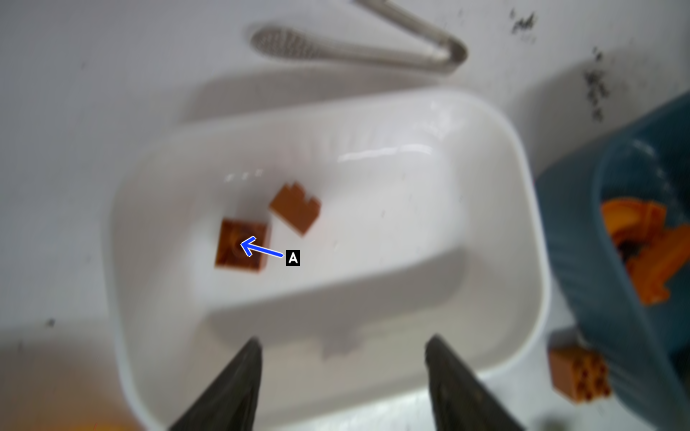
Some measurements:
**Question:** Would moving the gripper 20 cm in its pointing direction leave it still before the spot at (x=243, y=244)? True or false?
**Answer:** False.

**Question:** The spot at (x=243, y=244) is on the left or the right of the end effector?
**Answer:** In this image, the spot at (x=243, y=244) sits on the gripper's left.

